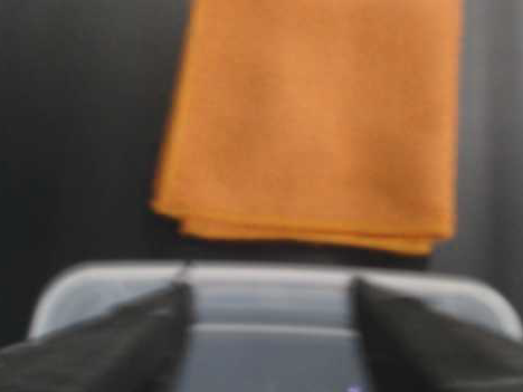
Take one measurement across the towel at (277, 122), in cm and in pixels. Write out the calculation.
Real size ≈ 15.1 cm
Opposite edges: (170, 119), (456, 128)
Apparent size = √((456 - 170)² + (128 - 119)²) = 286 px
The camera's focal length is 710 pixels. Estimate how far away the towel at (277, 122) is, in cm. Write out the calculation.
Distance = focal length × real size / apparent size = 710 × 15.1 / 286 = 37.5 cm
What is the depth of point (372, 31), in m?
0.383
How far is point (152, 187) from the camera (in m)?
0.377
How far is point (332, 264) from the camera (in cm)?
36.9
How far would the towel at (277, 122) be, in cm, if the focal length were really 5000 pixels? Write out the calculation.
Distance = focal length × real size / apparent size = 5000 × 15.1 / 286 = 264.0 cm
